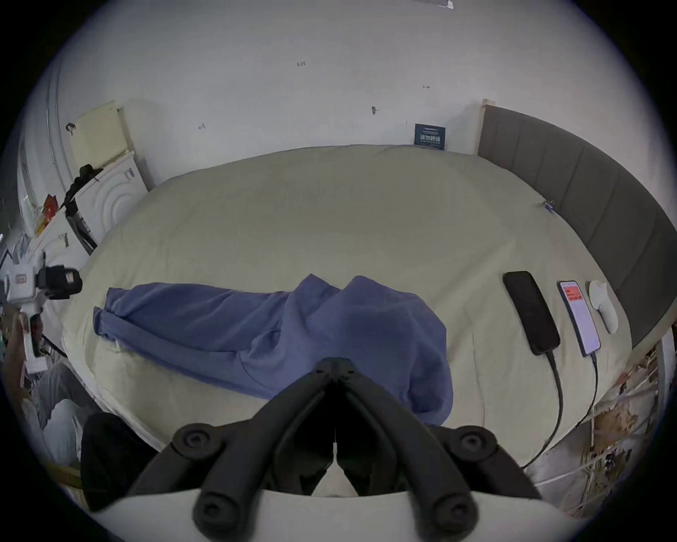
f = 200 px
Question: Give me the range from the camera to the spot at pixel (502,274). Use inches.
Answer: The camera is 10.4 in from the spot at pixel (502,274).

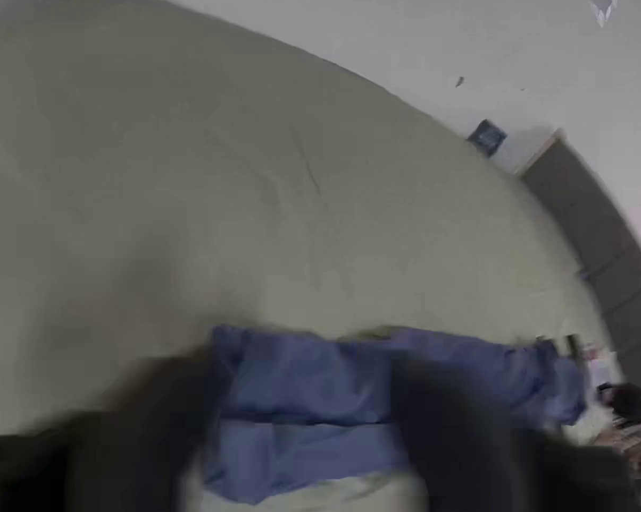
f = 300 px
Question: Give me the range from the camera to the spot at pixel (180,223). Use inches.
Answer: The camera is 10.0 in from the spot at pixel (180,223).

